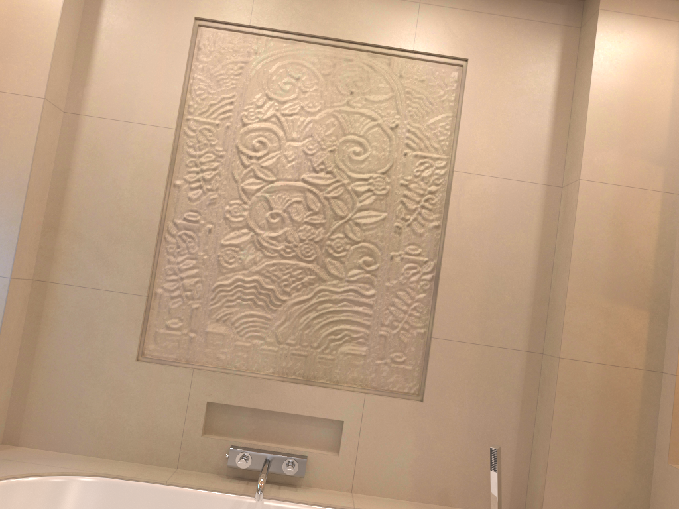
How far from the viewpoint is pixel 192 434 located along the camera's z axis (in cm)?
214

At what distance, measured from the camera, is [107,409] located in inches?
84.3

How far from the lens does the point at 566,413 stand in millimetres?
2042

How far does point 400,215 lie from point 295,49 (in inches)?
30.2

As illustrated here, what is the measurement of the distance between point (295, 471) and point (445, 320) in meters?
0.77

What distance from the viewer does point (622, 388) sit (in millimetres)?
2054

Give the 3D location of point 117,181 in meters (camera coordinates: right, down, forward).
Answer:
(-0.83, -0.27, 2.21)

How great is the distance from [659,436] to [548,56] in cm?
146

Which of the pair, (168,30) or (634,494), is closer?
(634,494)

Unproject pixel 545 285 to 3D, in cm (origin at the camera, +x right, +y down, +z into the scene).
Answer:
(78, 12, 222)

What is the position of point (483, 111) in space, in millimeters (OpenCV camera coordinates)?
(557, -554, 2270)

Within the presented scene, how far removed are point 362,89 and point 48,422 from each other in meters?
1.70

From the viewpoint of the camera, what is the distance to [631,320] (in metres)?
2.07

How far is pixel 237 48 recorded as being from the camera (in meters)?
2.29

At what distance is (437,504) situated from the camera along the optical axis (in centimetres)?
215

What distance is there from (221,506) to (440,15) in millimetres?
1969

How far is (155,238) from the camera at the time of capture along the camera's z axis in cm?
219

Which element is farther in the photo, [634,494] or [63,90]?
[63,90]

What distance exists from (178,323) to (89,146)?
75 centimetres

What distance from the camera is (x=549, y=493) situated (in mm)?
2019
